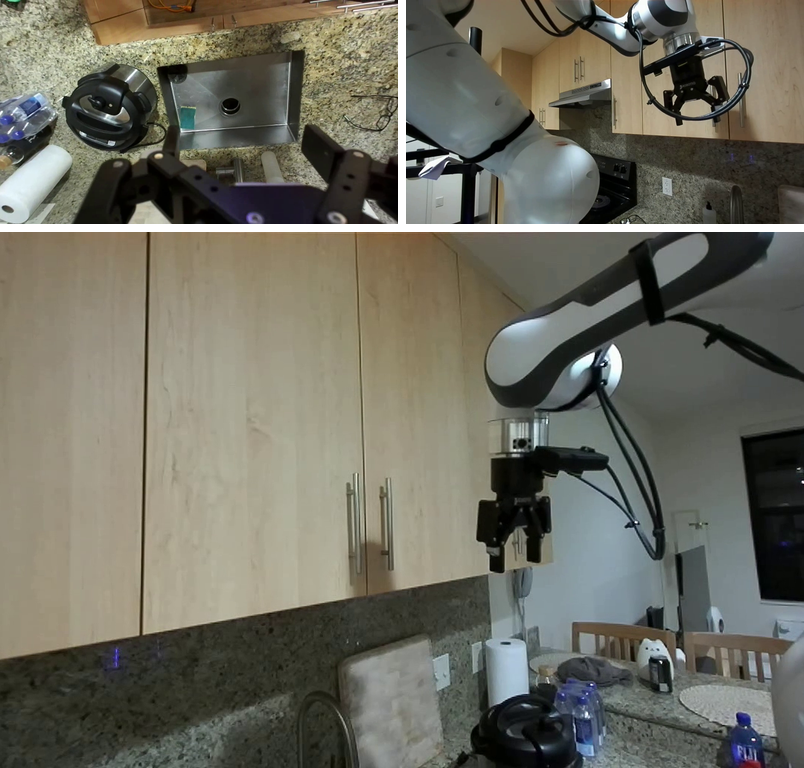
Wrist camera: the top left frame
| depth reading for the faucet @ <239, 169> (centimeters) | 92.2 |
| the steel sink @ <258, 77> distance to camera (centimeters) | 98.5 |
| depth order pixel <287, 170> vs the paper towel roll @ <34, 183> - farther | pixel <287, 170> |
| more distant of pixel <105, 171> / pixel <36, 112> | pixel <36, 112> |
